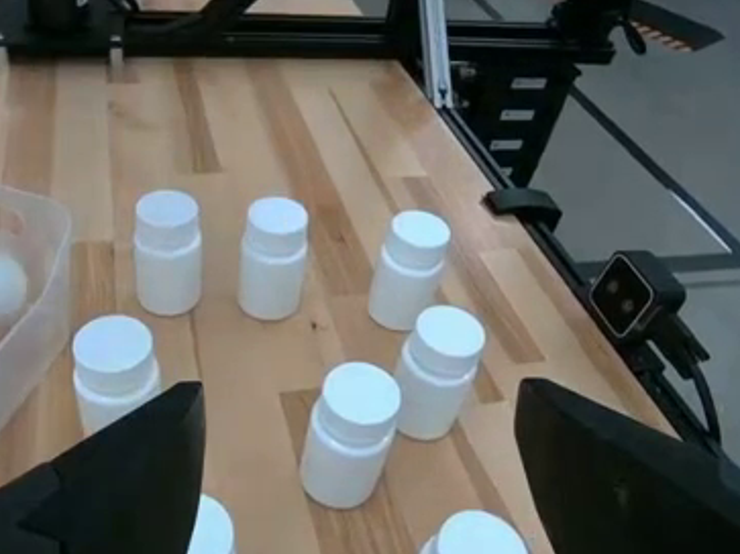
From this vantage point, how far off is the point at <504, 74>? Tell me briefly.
Looks like 835 mm.
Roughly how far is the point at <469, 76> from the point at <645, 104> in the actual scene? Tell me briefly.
Straight line: 2473 mm.
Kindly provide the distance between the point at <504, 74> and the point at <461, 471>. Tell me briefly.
The distance is about 604 mm.
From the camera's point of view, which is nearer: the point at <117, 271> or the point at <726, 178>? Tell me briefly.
It looks like the point at <117, 271> is nearer.
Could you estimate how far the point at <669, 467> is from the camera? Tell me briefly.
Maybe 75 mm.
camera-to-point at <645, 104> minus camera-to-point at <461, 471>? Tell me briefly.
Roughly 2640 mm farther from the camera.
